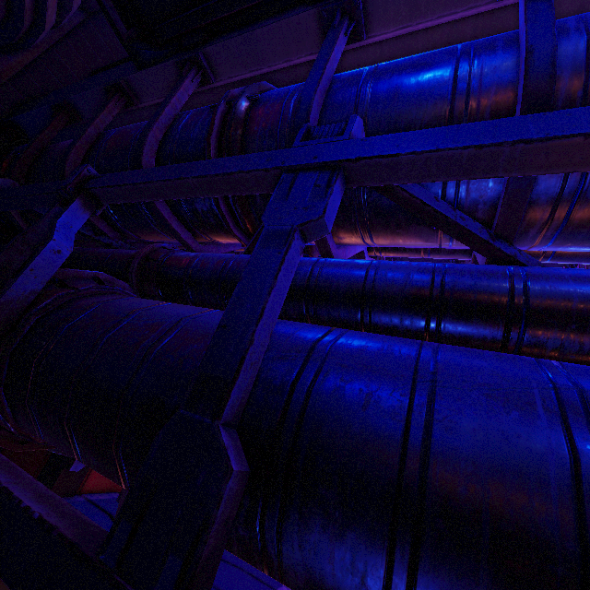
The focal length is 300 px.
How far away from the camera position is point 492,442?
3.29 feet

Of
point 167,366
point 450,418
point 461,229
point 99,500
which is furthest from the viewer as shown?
point 99,500

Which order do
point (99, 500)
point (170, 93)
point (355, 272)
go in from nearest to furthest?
1. point (355, 272)
2. point (170, 93)
3. point (99, 500)

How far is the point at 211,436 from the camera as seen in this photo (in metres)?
1.06

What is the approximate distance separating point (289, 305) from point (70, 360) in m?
1.65

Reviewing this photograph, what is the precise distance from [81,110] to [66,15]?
2.28m

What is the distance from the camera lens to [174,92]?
3.50 meters

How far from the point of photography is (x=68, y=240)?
262 centimetres

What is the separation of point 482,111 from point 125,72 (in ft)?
16.0

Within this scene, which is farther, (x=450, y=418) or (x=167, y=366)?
(x=167, y=366)

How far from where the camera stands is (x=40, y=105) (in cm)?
537

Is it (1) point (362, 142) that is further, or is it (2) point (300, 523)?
(1) point (362, 142)

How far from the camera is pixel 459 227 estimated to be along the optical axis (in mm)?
2145

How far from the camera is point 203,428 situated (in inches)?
42.4

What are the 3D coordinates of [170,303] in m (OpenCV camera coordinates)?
(-1.02, 0.07, 2.40)

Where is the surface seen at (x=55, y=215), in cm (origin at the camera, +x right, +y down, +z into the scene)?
(-231, -77, 285)

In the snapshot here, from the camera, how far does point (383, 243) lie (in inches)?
121

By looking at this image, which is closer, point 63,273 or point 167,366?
point 167,366

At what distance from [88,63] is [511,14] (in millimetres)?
9276

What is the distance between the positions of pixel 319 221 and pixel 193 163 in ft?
4.40

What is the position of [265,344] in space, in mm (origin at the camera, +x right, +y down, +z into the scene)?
(-132, 217, 1301)

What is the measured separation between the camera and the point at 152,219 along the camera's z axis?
13.0 feet

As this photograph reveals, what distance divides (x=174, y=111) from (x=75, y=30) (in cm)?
684
